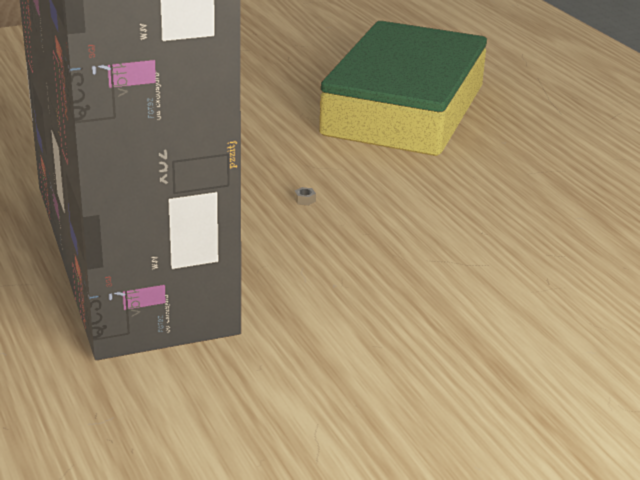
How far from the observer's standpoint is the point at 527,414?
1.468ft

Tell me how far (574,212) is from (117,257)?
25.0 centimetres

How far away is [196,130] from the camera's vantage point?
43.1 cm

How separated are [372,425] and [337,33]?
1.348 feet

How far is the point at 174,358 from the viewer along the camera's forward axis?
1.546 feet

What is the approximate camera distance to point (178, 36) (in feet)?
1.347

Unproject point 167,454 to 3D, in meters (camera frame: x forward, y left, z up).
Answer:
(0.421, 0.055, -0.078)

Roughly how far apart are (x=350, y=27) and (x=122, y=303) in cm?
39.7

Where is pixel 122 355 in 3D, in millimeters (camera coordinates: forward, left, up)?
(470, 80, -47)

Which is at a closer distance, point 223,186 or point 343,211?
point 223,186

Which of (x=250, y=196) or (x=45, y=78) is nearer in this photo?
(x=45, y=78)

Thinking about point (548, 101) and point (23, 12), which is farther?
point (548, 101)

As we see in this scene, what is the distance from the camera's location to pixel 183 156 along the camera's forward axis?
17.12 inches

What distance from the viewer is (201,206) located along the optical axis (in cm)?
44.8

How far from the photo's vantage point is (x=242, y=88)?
0.707 metres

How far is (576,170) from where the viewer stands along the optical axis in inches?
24.66

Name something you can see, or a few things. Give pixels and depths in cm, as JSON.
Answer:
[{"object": "nut", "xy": [305, 196], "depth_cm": 58.1}]

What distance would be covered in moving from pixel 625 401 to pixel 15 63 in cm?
44.9
